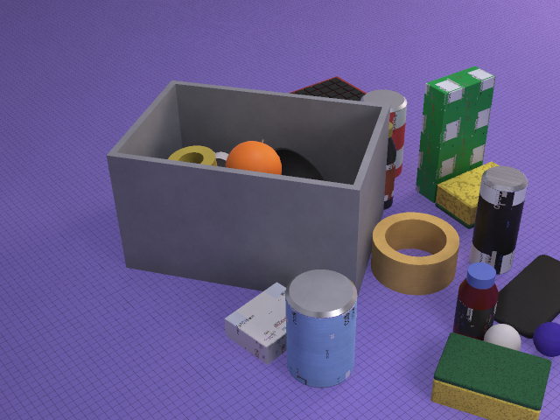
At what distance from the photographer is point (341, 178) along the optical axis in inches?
42.43

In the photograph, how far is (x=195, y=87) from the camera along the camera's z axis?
1058 millimetres

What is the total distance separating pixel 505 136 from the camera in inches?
49.67

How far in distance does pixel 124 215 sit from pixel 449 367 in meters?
0.425

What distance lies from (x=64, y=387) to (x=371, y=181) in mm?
417

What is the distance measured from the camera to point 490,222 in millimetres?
941

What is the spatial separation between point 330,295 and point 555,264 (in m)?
0.350

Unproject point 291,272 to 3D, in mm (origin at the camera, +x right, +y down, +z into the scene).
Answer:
(14, 75, 942)

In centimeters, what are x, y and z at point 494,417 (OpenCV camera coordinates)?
(21.8, 21.1, 79.8)

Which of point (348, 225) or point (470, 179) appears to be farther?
point (470, 179)

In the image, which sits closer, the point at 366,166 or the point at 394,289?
the point at 366,166

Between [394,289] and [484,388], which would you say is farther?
[394,289]

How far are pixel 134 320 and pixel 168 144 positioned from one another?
0.852 ft

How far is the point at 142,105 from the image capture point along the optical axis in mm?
1377

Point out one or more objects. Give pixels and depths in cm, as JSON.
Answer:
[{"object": "sponge", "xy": [490, 380], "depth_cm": 79.5}, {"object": "phone", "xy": [531, 297], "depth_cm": 94.2}]

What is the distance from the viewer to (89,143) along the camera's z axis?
1.276 metres

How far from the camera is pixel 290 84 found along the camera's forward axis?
1430 millimetres

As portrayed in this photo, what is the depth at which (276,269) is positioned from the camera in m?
0.946
